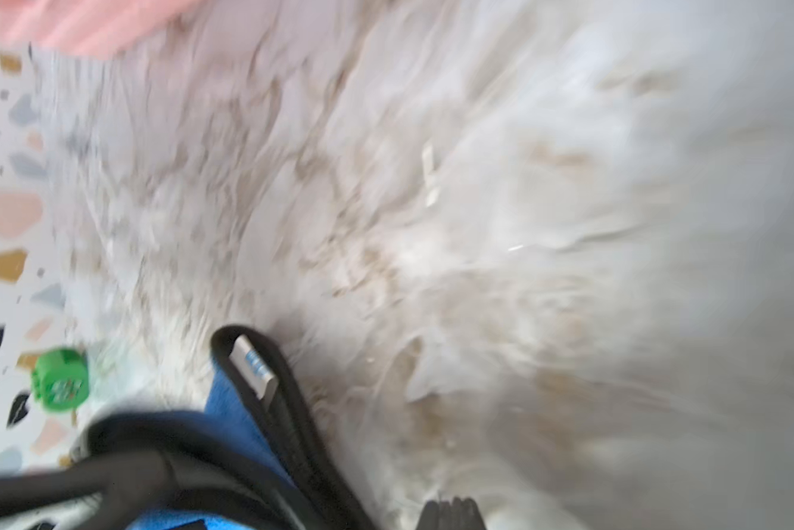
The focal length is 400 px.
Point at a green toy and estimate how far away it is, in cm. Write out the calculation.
Pixel: (61, 381)
Edge pixels: (59, 348), (61, 411)
Apparent size = √((61 − 59)² + (411 − 348)²) = 63 px
True size ≈ 6.7 cm
Distance from the camera = focal length × true size / apparent size = 400 × 6.7 / 63 = 42.5 cm
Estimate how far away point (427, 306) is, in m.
0.124
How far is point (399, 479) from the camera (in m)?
0.140
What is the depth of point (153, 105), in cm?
25.0
